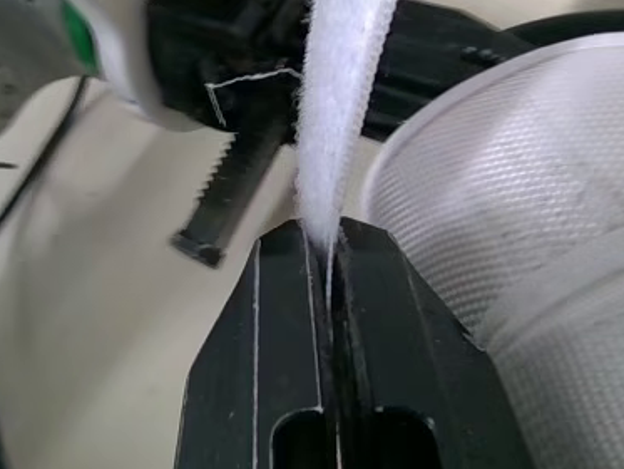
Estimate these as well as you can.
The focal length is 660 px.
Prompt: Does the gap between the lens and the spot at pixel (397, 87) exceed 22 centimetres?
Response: no

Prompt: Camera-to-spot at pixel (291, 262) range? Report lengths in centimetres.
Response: The spot at pixel (291, 262) sits about 8.9 centimetres away.

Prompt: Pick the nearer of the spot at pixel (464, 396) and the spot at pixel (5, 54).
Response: The spot at pixel (464, 396) is the nearer one.

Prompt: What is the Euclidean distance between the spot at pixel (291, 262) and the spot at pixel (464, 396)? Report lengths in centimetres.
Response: Roughly 2.9 centimetres in a straight line.

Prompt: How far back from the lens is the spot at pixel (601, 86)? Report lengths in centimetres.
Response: Roughly 10.4 centimetres from the viewpoint.

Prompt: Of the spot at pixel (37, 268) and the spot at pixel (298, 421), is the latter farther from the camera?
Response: no

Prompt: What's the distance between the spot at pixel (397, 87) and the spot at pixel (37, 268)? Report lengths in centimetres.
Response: I'd say 18.4 centimetres.

